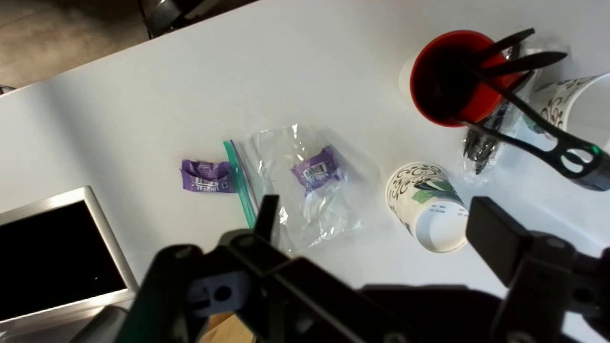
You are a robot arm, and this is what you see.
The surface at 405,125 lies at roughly forty-five centimetres from the camera.
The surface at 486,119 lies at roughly forty-two centimetres from the camera.
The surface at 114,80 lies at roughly forty-seven centimetres from the camera.
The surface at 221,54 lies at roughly forty-five centimetres from the camera.
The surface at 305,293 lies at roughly eight centimetres from the camera.
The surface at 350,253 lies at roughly fifty-one centimetres from the camera.
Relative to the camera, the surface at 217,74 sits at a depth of forty-five centimetres.
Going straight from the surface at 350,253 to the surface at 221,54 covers thirty-three centimetres.
